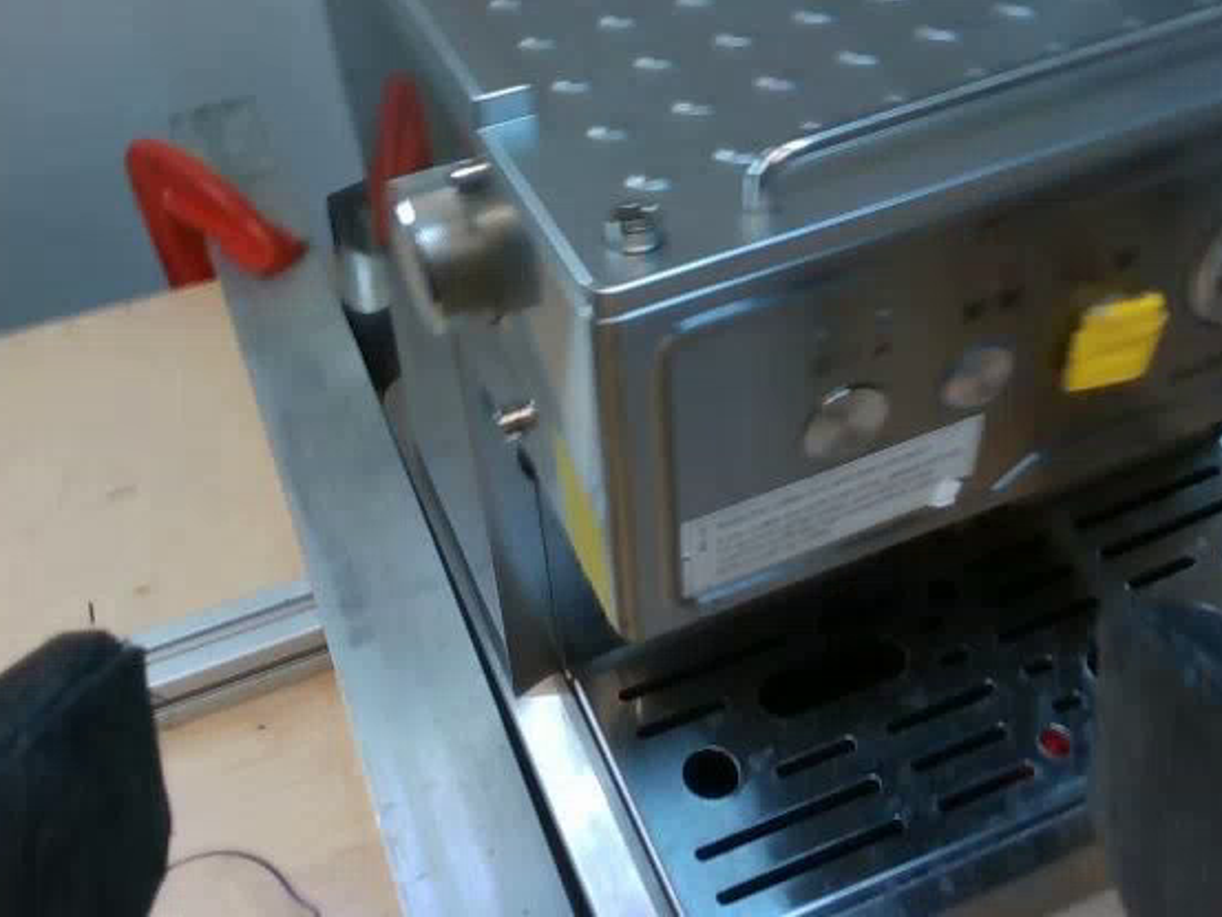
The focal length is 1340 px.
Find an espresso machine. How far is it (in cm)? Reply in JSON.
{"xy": [796, 56], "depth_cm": 26.0}
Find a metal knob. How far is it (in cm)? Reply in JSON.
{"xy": [460, 250], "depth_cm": 28.7}
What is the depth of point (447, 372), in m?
0.400
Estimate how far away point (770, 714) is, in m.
0.456
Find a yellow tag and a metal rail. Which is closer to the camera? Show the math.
Yellow tag: at (1114, 339), depth ≈ 26.7 cm
Metal rail: at (343, 522), depth ≈ 53.4 cm
Compare the depths: 26.7 < 53.4
Closer to the camera: yellow tag
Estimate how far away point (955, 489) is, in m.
0.291
